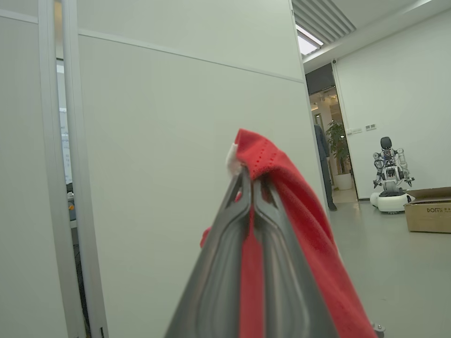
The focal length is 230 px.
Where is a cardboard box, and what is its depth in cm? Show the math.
Pixel: (445, 210)
Endpoints: (444, 187), (447, 232)
Span in pixels = √((447 - 444)² + (232 - 187)²) = 45 px
Physical span ≈ 43.8 cm
Depth = focal length · physical span / span in pixels = 230 · 43.8 / 45 = 223.9 cm
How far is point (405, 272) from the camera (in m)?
1.583
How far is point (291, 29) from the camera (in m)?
1.203
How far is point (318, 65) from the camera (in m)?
4.052
